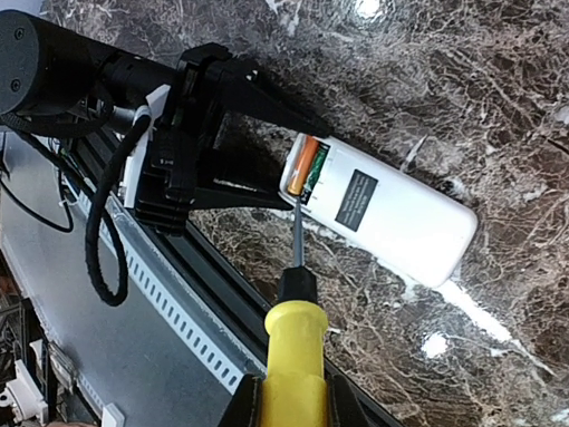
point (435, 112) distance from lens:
22 centimeters
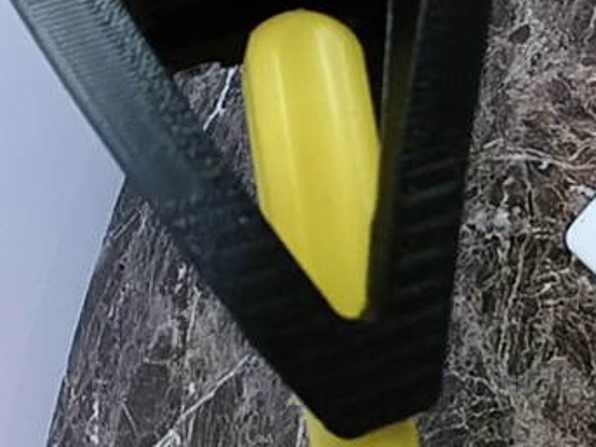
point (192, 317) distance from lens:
47 centimeters
